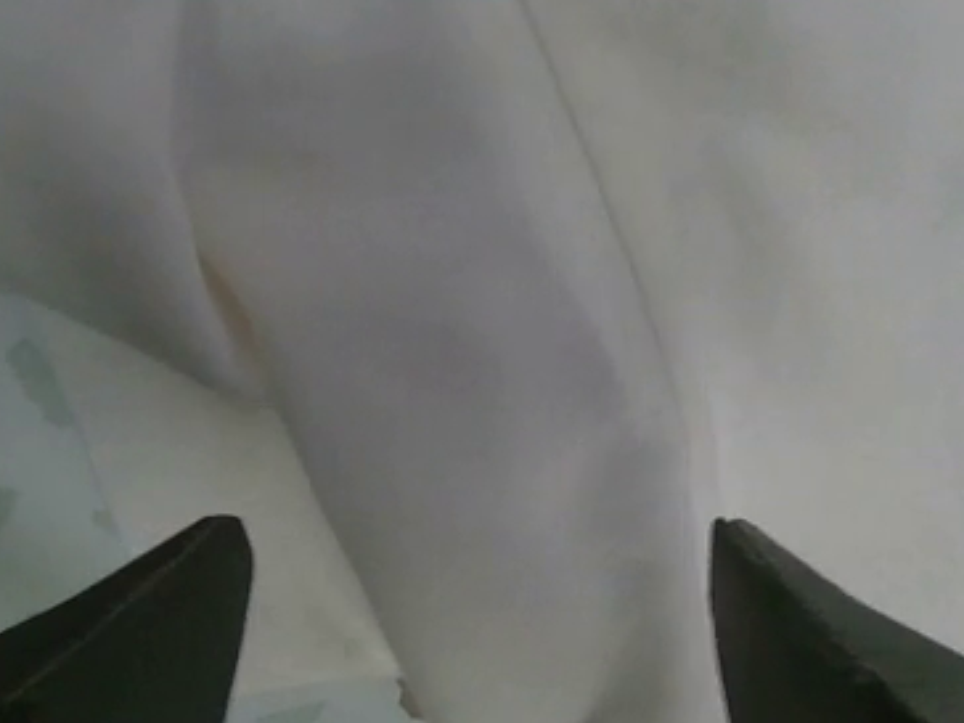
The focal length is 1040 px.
(1) Tell me the along-axis distance from the gripper's tips to the cloth at <576, 112>. A rough figure will do.
Solution: around 5 cm
